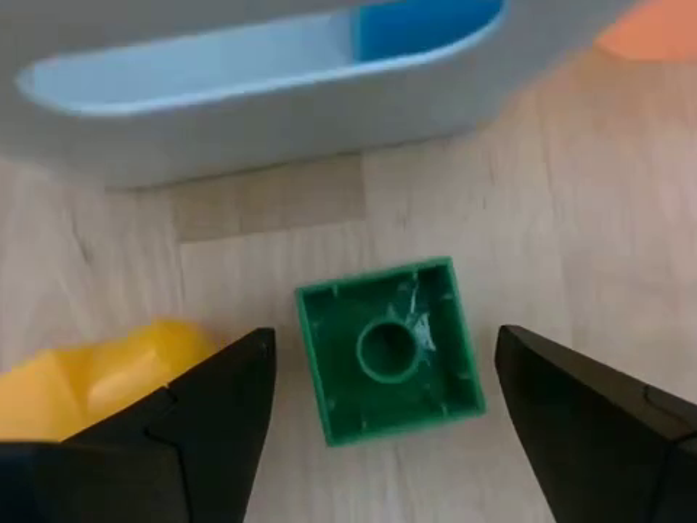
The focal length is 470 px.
1. If you reflected this image in a mirror held along its bottom edge, would the reflection show the green brick at <388, 349> to the left or right of the yellow brick at <61, 385>?
A) right
B) left
A) right
2. To widen the gap between the green brick at <388, 349> and the yellow brick at <61, 385>, which way in the picture should the green brick at <388, 349> be slid, right or left?
A) right
B) left
A) right
